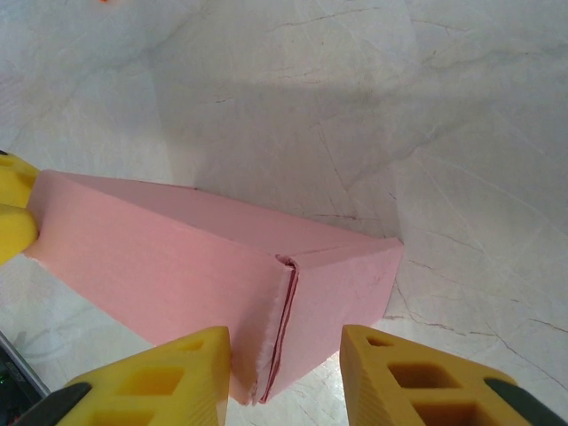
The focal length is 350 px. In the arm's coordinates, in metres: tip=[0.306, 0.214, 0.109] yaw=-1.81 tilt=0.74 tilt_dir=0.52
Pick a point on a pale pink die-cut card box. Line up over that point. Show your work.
Pale pink die-cut card box: pixel (176, 261)
Where the gripper would land: (286, 345)
Error right in the picture ≈ -0.038 m
Error up in the picture ≈ 0.022 m
Picture right, in the arm's axes = (cos(yaw), sin(yaw)) = (cos(-1.81), sin(-1.81)) = (-0.237, -0.972)
Picture up, in the arm's axes = (-sin(yaw), cos(yaw)) = (0.972, -0.237)
Move = error right × picture right + error up × picture up = -0.038 × (-0.237, -0.972) + 0.022 × (0.972, -0.237) = (0.030, 0.032) m
Target = tip + move = (0.306, 0.214) + (0.030, 0.032) = (0.336, 0.246) m
Distance to move = √(0.030² + 0.032²) = 0.044 m
Lined up to begin with (within 0.02 m)? 0.044 ≥ 0.02, so no
